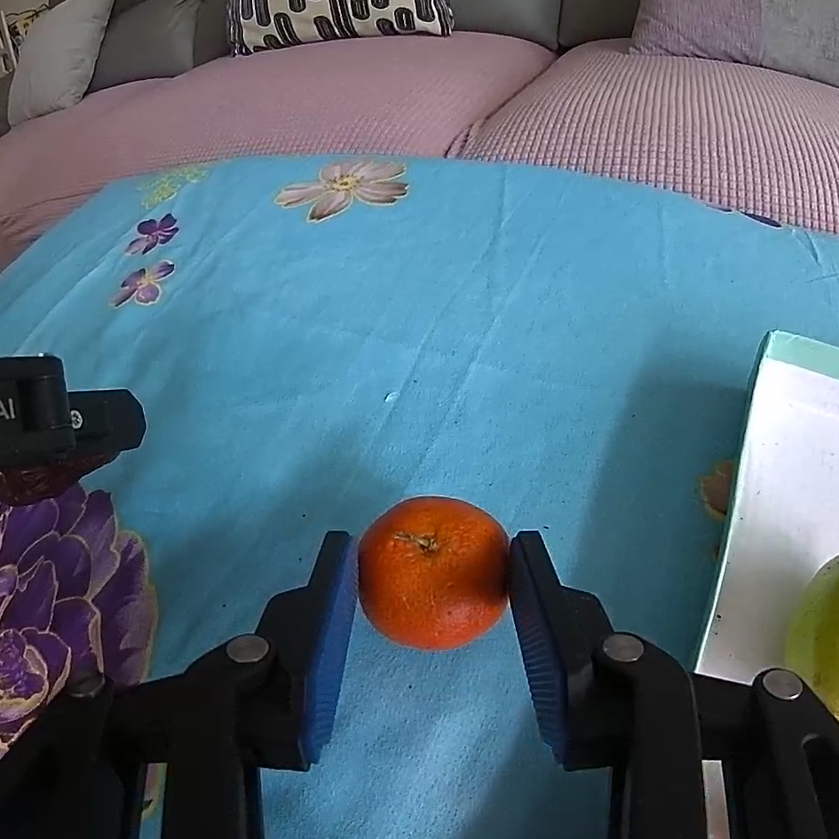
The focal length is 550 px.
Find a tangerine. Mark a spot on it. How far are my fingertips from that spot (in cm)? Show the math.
Where the fingertips would meet: at (431, 557), depth ≈ 12.9 cm
Tangerine: at (431, 570), depth ≈ 12.3 cm
Forward = object depth - fingertip depth = 12.3 - 12.9 = -0.6 cm
Right of the fingertips ≈ 0.0 cm
Down from the fingertips ≈ 0.1 cm
Straight-line distance = √(forward² + right² + down²) = √((-0.6)² + 0.0² + 0.1²) = 0.6 cm
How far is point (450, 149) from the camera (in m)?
0.449
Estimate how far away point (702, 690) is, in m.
0.070
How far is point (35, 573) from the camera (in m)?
0.168
